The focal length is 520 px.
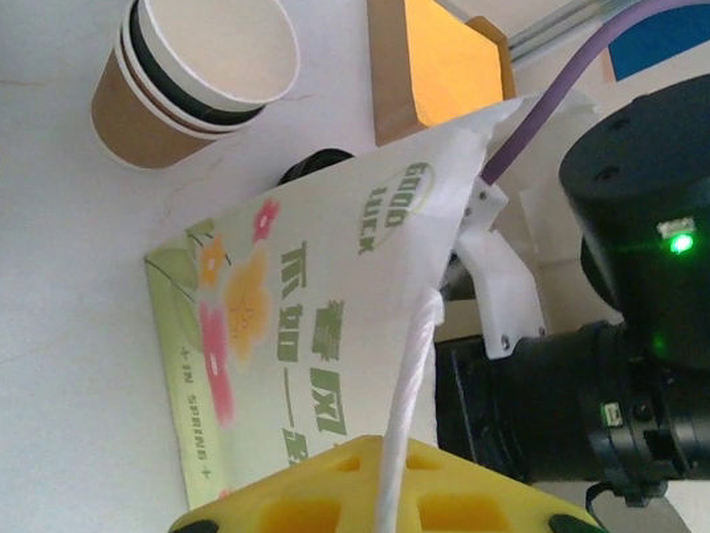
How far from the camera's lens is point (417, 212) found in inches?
5.49

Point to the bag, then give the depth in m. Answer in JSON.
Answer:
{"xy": [307, 338], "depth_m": 0.174}

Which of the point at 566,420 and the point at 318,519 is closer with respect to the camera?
the point at 318,519

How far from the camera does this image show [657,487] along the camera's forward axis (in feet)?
0.566

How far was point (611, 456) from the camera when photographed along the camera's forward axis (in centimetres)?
16.8

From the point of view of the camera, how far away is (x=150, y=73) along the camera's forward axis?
265 mm

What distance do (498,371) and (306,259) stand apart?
0.086 meters

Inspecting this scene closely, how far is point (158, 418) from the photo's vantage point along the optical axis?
1.093ft

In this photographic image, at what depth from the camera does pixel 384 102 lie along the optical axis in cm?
54.0

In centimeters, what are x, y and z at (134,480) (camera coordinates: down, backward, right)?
(12.8, -31.5, -13.2)

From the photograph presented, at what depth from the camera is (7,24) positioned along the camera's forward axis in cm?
32.7

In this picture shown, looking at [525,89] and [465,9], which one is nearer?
[465,9]

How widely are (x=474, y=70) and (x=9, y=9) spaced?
0.483m

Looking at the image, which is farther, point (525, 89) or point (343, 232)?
point (525, 89)

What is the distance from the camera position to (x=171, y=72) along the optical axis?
25.7 cm

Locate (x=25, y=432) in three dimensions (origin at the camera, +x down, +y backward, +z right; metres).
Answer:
(0.090, -0.285, -0.178)

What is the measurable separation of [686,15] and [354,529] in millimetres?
864

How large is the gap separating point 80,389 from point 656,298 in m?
0.303
